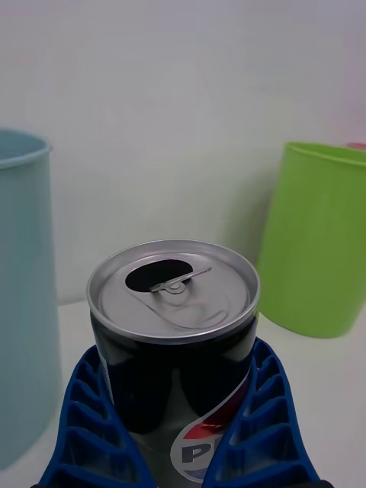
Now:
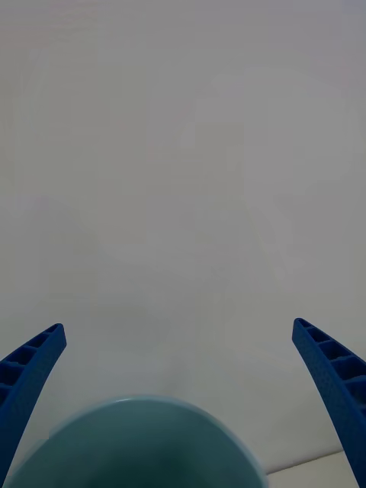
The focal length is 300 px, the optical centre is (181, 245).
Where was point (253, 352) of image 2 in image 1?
[99, 137]
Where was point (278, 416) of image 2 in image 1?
[141, 222]
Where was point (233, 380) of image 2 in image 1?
[83, 167]
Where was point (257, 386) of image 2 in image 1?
[111, 179]
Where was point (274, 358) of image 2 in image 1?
[123, 148]
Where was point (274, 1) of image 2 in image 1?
out of view
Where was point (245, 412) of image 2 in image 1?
[104, 211]
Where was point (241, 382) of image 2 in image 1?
[92, 172]
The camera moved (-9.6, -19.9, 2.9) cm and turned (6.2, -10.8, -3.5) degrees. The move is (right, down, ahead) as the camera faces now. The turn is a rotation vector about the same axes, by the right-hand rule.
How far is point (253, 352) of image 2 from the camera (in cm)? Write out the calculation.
Same point in image 1: (99, 137)
Lens distortion: small
With the camera's turn undone = (99, 137) rotated by (-6.2, 10.8, 3.5) degrees = (164, 172)
Shift in y = 172 − 352 = -180 px
Pixels from centre = 172 − 245 = -73 px
Depth = (focal length × move down − pixels from centre × move ahead) / shift = (300 × (-19.9) − (-73) × 2.9) / (-180) = (-5970 − (-211.7)) / (-180) = -5758.3 / (-180) = 32.0 cm
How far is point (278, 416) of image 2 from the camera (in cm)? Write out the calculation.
Same point in image 1: (141, 222)
Lens distortion: small
With the camera's turn undone = (141, 222) rotated by (-6.2, 10.8, 3.5) degrees = (198, 254)
Shift in y = 254 − 416 = -162 px
Pixels from centre = 254 − 245 = 9 px
Depth = (focal length × move down − pixels from centre × move ahead) / shift = (300 × (-19.9) − 9 × 2.9) / (-162) = (-5970 − 26.1) / (-162) = -5996.1 / (-162) = 37.0 cm
